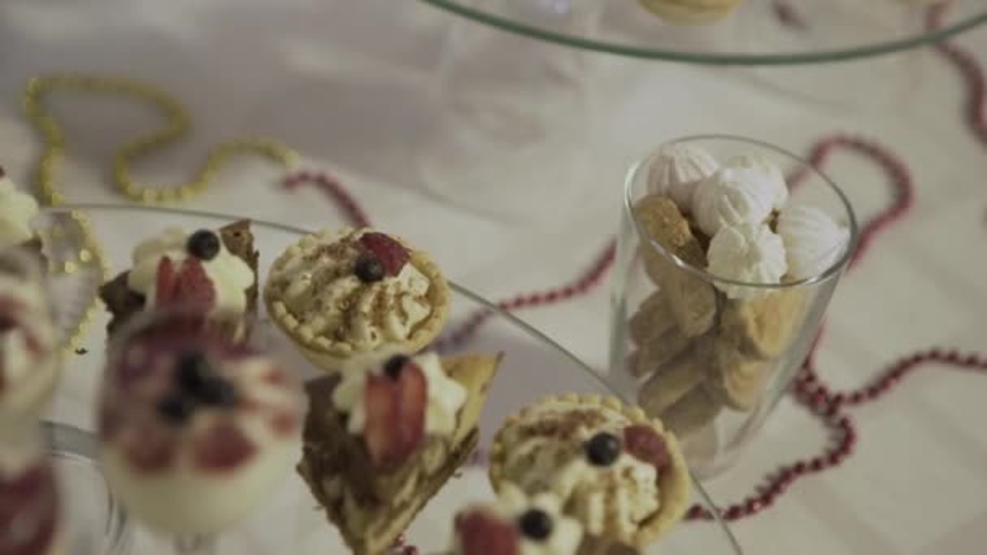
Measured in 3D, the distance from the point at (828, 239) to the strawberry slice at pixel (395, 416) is 18.4 centimeters.
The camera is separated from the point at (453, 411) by 60.4 centimeters.
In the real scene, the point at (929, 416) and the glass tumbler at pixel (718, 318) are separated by 13.9 centimeters, point to point.
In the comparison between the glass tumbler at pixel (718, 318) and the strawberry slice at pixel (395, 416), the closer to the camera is the strawberry slice.
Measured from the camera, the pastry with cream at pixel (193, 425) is 51.0 centimeters away.
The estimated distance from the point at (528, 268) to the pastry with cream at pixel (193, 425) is 31.0 centimeters.
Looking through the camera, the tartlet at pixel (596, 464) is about 60.1 centimeters away.
